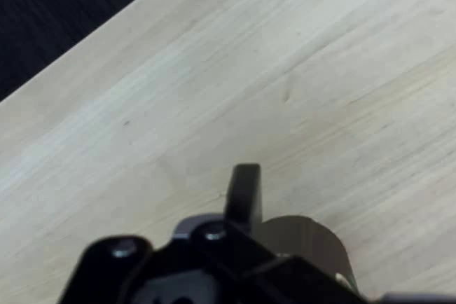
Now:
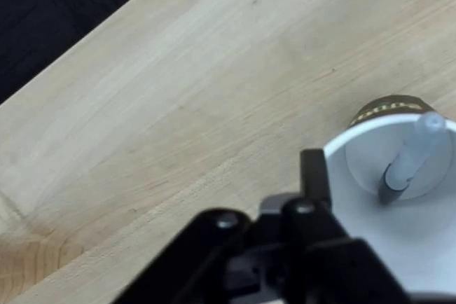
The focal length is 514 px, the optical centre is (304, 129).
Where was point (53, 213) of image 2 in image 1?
out of view
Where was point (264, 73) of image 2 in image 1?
[143, 198]
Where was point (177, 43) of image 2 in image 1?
[40, 165]
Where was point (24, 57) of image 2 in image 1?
out of view
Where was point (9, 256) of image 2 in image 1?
out of view
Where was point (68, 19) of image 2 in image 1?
out of view
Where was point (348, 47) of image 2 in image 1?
hidden
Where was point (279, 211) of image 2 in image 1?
on the gripper
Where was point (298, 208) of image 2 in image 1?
on the gripper
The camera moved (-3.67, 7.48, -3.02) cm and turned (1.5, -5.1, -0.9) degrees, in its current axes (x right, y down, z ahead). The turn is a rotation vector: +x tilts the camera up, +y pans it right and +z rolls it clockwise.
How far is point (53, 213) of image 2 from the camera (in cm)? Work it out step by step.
Same point in image 1: out of view, so can't triangulate
Depth: about 34.7 cm
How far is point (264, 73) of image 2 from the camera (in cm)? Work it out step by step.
Same point in image 1: (143, 198)
Lens distortion: small
Corrected for the turn = (143, 198) rotated by (-1.5, 5.1, 0.9) degrees = (190, 208)
Disparity in y = 208 - 73 = 135 px
Pixels from centre = 208 - 129 = 79 px
Depth = (focal length * move down - pixels from centre * move ahead) / disparity = (514 * 7.48 - 79 * (-3.02)) / 135 = (3844.72 - (-238.58)) / 135 = 4083.3 / 135 = 30.2 cm
